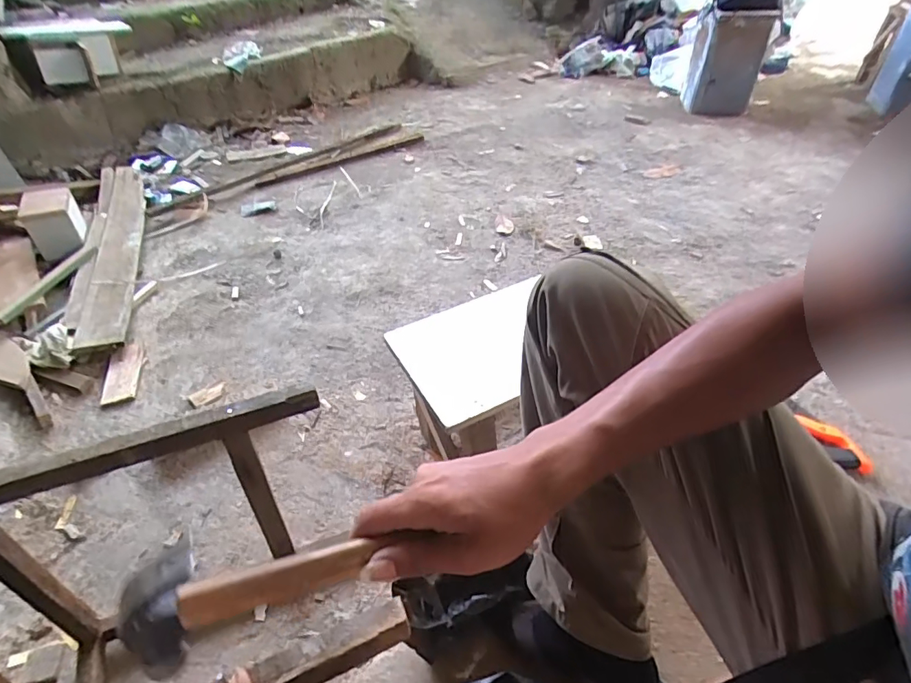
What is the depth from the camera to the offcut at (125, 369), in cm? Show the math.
Edges: (133, 340), (116, 404)
True size across the view ≈ 14.1 cm
Size in the image = √((133 - 116)² + (404 - 340)²) = 66 px
Focal length ≈ 500 px
Distance from the camera = focal length · true size / size in the image = 500 · 14.1 / 66 = 106.8 cm
